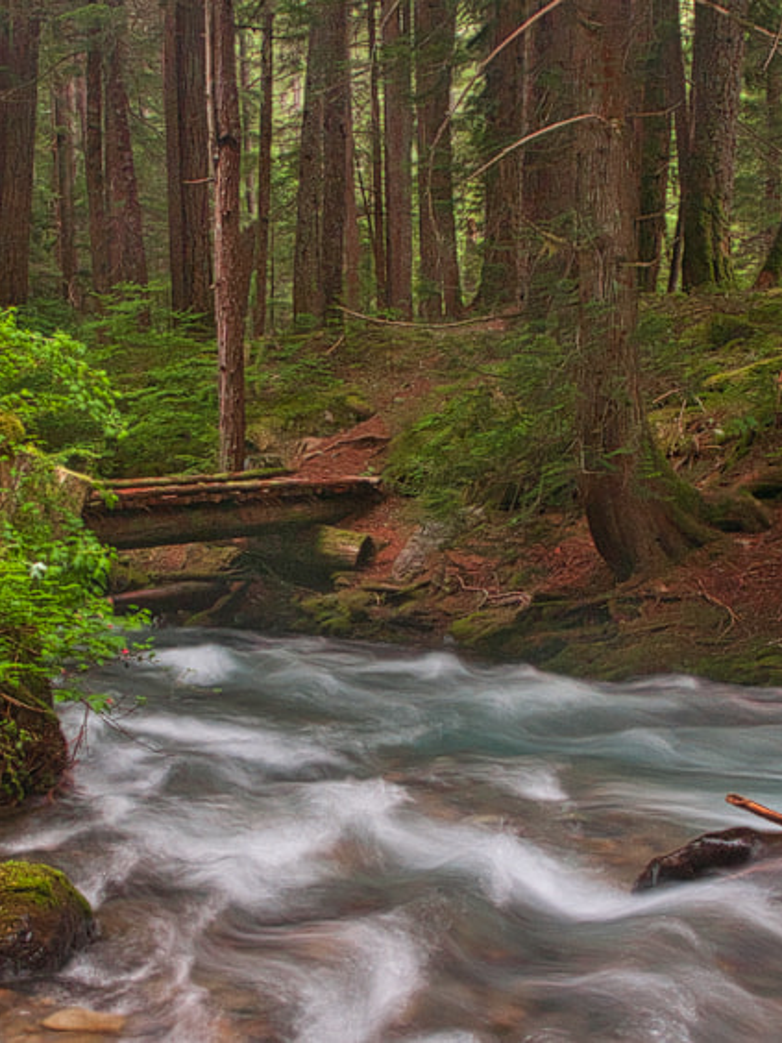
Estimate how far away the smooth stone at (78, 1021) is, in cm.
375.8
